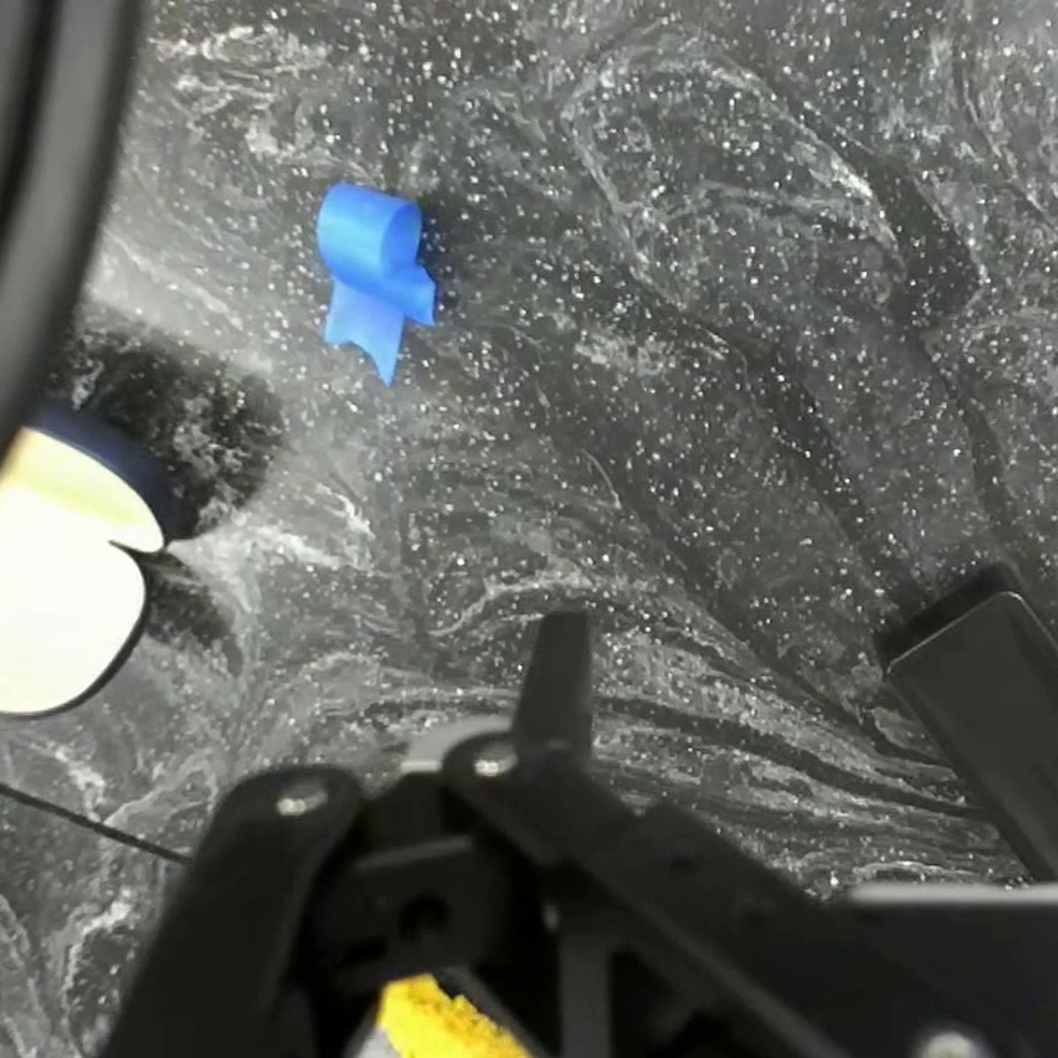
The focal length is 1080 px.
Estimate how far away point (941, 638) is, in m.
0.351
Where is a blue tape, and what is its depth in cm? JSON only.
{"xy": [384, 291], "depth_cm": 32.8}
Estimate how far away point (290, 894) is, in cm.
9.2
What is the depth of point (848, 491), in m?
0.343
